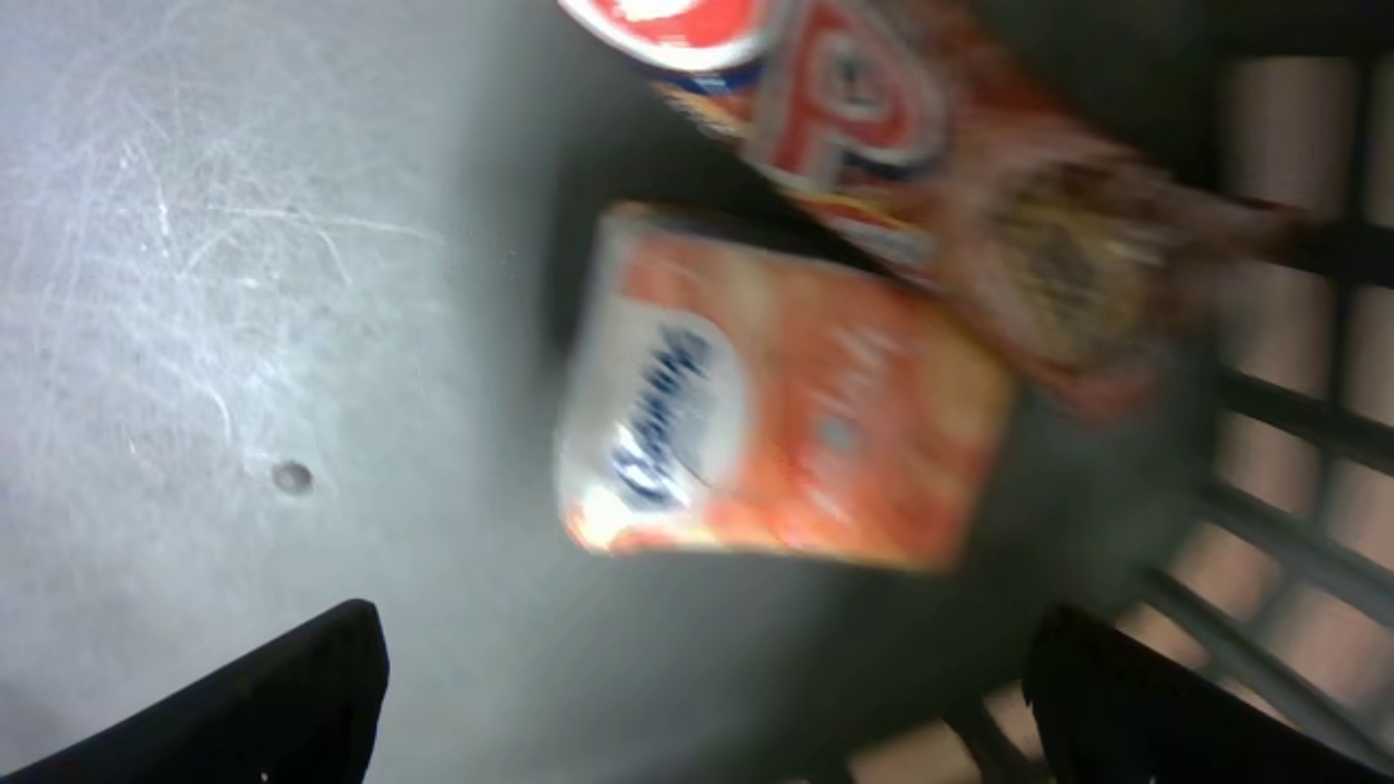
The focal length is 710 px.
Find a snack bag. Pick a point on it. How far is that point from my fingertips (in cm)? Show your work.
Where the fingertips would meet: at (694, 643), depth ~ 9.5 cm
Snack bag: at (787, 412), depth ~ 11.4 cm
Ahead = object depth - fingertip depth = 11.4 - 9.5 = 1.9 cm
Right of the fingertips ~ 1.5 cm
Down from the fingertips ~ -3.1 cm
Straight-line distance = sqrt(ahead**2 + right**2 + down**2) = sqrt(1.9**2 + 1.5**2 + (-3.1)**2) = 3.9 cm
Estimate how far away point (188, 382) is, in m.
0.12
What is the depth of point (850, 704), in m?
0.18
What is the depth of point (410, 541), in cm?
13.9
